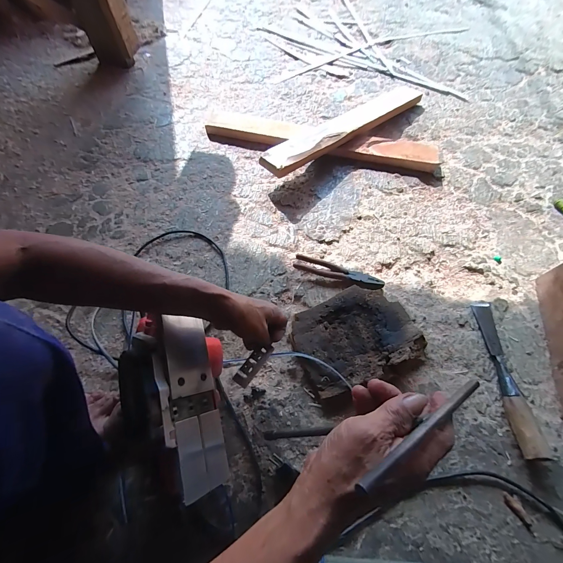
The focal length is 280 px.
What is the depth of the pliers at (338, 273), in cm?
61.5
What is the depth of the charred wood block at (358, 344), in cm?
54.0
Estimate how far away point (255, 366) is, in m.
0.426
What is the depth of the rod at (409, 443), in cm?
22.8
